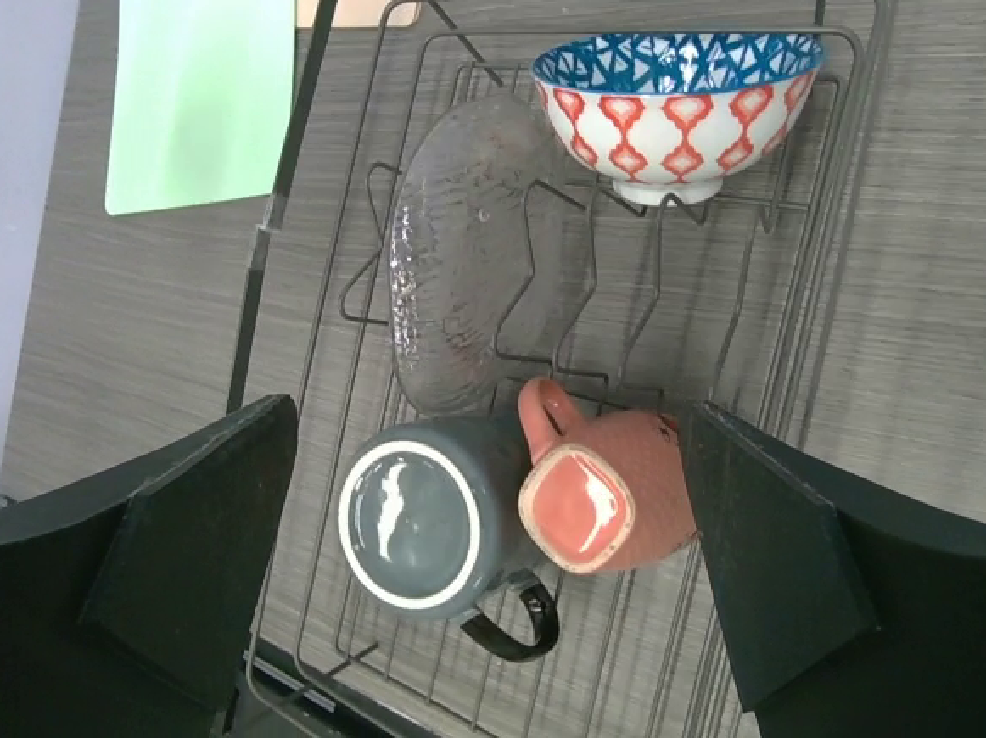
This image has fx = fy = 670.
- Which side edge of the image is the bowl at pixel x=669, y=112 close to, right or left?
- Right
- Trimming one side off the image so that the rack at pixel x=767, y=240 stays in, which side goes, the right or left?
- Left
